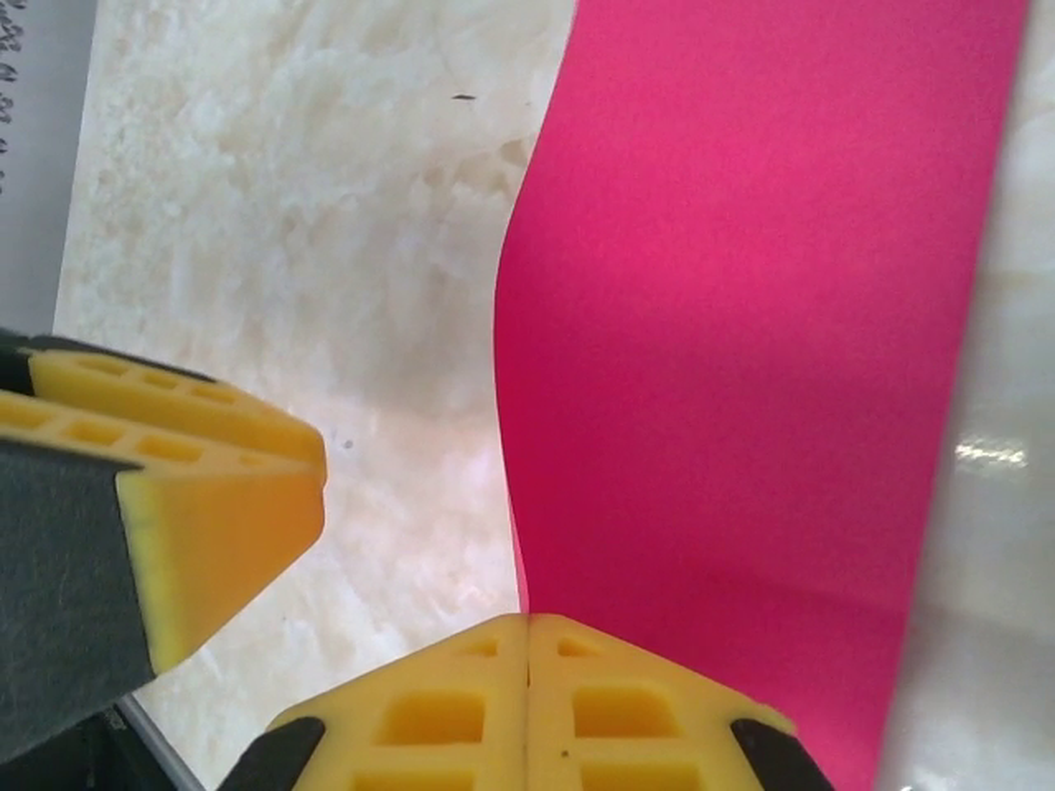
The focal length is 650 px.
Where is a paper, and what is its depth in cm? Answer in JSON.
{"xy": [757, 328], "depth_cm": 14.3}
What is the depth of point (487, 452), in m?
0.194
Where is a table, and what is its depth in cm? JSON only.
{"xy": [282, 213], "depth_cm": 28.5}
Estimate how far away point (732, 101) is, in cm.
15.0
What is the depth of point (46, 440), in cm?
9.8
